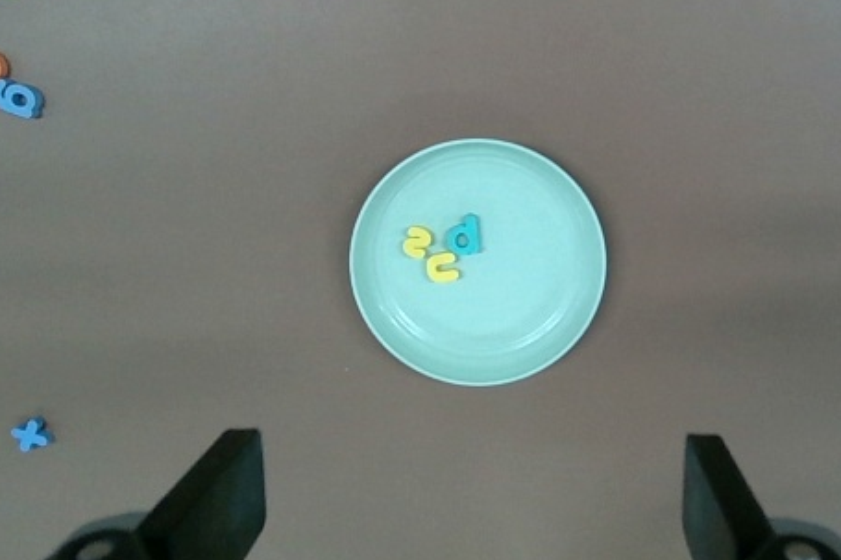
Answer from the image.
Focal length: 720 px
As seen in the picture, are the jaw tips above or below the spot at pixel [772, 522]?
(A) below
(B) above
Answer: B
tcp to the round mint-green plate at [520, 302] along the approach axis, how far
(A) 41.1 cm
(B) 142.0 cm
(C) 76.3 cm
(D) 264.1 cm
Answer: A
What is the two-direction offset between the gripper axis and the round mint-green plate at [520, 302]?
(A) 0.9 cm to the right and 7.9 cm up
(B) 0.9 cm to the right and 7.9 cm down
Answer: B
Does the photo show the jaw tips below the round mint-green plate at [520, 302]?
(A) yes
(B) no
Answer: A
